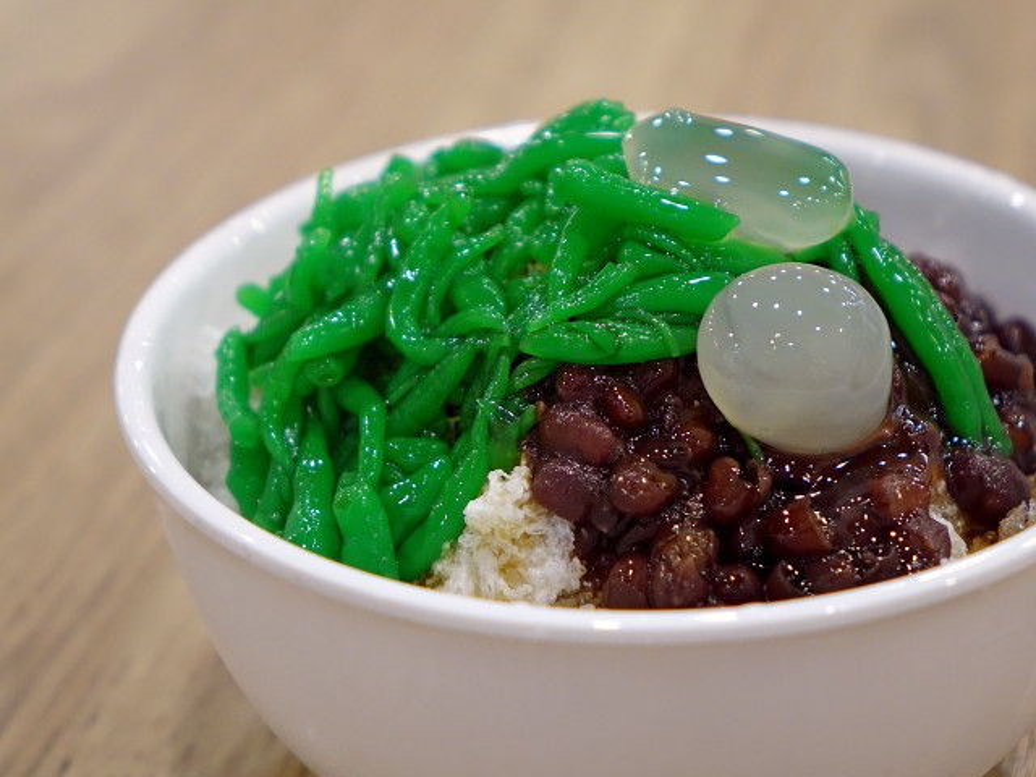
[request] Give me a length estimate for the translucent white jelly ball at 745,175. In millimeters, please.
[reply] 33 mm
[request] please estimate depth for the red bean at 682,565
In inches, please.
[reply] 8.5 in
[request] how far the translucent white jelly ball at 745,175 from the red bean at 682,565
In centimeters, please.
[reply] 5.7 cm
